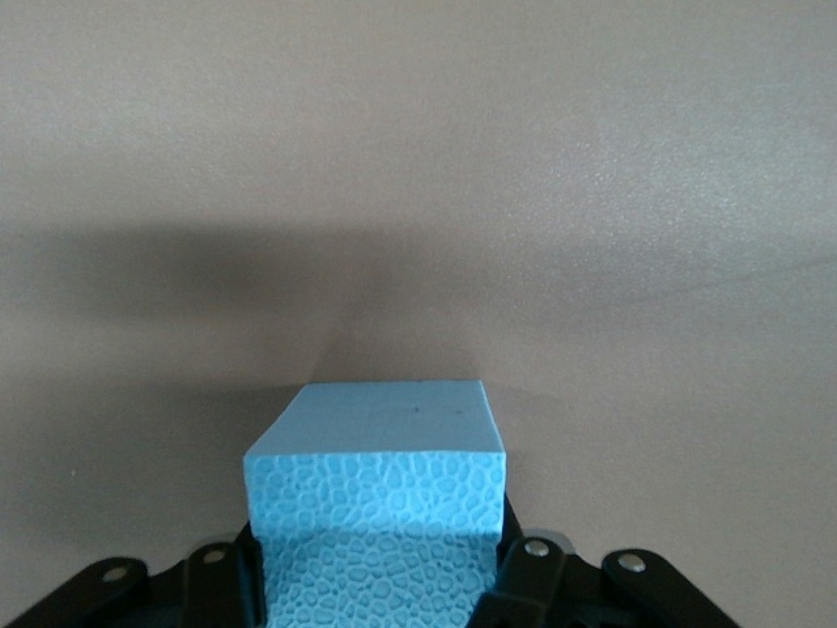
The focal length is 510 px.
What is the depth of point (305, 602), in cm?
11.4
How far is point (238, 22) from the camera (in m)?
0.153
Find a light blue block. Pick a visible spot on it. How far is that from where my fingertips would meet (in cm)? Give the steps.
Where the fingertips would meet: pixel (388, 500), depth ≈ 16.4 cm
Light blue block: pixel (375, 480), depth ≈ 11.1 cm
Forward = object depth - fingertip depth = 11.1 - 16.4 = -5.3 cm
Right of the fingertips ≈ 0.1 cm
Down from the fingertips ≈ -2.4 cm
Total distance = √(forward² + right² + down²) = √((-5.3)² + 0.1² + (-2.4)²) = 5.8 cm
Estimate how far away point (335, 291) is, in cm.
16.6
